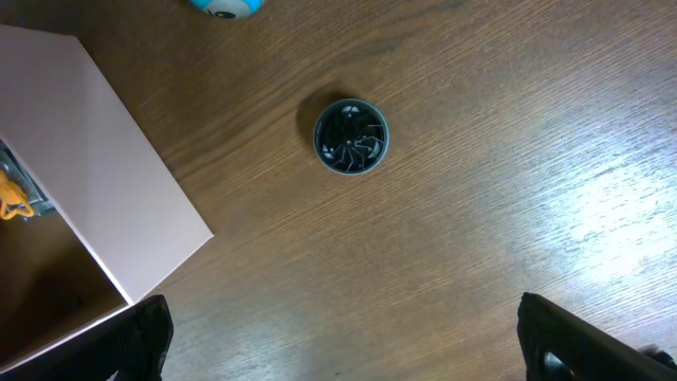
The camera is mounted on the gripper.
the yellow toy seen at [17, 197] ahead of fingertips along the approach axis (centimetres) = 12.5
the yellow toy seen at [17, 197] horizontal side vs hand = left
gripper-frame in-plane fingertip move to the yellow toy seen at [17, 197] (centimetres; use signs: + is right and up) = [-20.7, -2.5]
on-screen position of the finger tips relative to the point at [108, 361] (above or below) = above
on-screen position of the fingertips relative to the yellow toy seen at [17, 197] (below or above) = below
